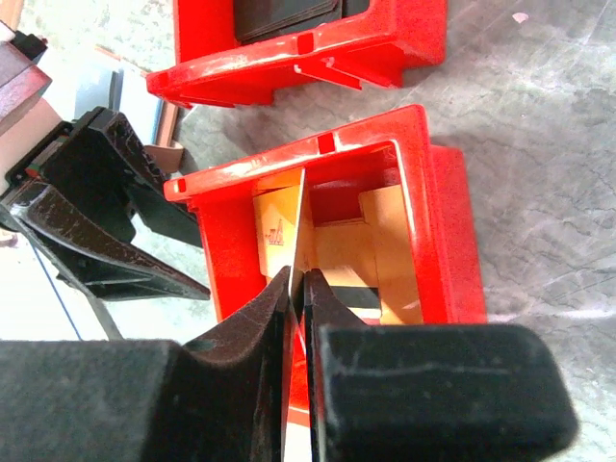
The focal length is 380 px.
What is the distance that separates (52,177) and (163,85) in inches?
3.41

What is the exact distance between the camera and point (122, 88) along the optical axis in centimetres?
32.9

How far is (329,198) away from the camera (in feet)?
0.746

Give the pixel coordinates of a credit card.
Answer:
(300, 212)

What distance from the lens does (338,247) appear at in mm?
223

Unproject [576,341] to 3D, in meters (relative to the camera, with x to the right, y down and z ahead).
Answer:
(0.115, 0.050, 0.165)

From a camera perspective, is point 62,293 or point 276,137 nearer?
point 276,137

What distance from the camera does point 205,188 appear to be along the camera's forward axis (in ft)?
0.581

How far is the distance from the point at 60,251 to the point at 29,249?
0.470m

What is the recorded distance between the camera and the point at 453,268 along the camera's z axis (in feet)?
0.508

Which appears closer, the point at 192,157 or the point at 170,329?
the point at 192,157

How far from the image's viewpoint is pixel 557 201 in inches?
6.37

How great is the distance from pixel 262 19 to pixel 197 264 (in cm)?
19.3

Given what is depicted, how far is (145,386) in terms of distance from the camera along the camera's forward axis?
0.032m

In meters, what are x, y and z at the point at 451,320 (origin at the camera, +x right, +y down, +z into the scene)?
(0.043, 0.029, 0.119)

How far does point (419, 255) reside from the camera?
0.400 feet

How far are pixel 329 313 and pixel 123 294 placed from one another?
21.3 centimetres

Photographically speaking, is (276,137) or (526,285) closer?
(526,285)
